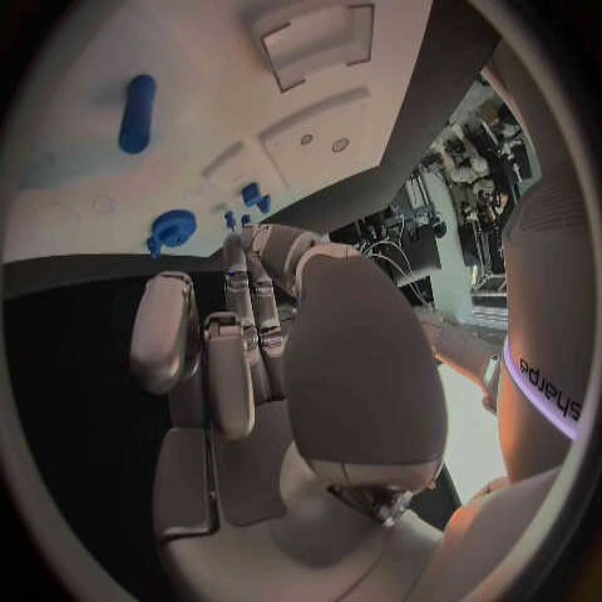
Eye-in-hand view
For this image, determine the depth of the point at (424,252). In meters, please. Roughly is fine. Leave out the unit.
1.20

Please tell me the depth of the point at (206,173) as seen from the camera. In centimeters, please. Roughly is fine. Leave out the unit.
14

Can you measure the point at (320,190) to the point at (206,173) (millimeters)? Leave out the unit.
206

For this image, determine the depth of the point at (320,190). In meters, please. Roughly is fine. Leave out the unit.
0.28

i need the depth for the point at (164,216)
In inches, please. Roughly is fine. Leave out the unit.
6

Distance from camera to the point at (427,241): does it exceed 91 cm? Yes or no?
yes

